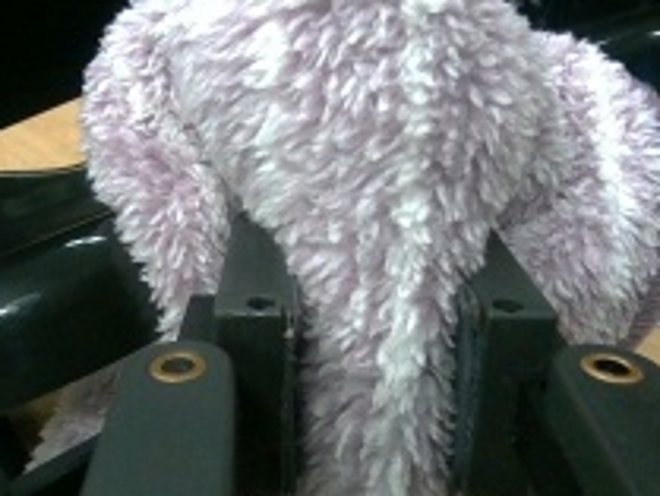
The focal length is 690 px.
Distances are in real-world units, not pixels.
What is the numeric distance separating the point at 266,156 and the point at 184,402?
0.119 ft

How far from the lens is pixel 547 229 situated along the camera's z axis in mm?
110

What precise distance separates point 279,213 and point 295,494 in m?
0.035

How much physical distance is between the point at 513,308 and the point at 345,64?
0.116ft

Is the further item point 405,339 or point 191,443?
point 405,339

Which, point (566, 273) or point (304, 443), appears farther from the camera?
point (566, 273)

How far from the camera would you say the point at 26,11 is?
122.3cm

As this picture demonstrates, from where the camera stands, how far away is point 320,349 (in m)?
0.086

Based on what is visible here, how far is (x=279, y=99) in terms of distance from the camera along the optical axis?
0.087 m

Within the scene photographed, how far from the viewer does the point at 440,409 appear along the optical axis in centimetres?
8.6

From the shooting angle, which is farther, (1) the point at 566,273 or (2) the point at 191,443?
(1) the point at 566,273

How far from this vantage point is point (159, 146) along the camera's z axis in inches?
4.09

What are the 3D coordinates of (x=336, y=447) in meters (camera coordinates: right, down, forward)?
(0.001, 0.024, 0.085)

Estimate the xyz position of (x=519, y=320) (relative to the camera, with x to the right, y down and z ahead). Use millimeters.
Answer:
(21, 8, 77)

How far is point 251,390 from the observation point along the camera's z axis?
0.252 feet

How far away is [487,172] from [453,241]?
1.1cm

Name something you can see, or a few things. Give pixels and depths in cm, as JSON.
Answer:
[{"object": "cloth", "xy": [393, 184], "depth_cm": 8.5}]

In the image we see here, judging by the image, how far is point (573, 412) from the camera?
6.7 cm
